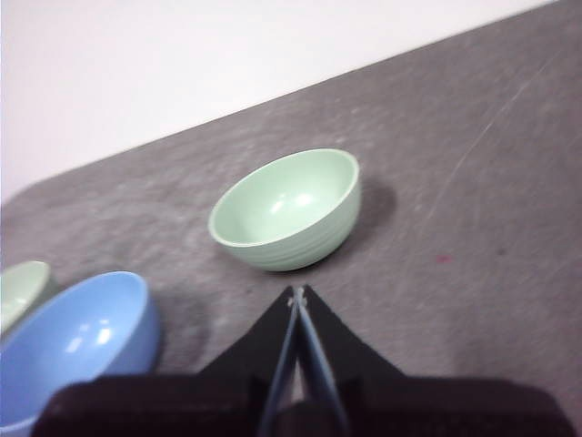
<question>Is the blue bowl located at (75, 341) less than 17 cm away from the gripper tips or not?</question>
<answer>No.</answer>
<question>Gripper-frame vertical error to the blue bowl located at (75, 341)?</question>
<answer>Down: 15.9 cm.</answer>
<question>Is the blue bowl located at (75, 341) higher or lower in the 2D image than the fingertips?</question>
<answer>Lower.</answer>
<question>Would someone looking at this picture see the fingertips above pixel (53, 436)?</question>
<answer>Yes.</answer>
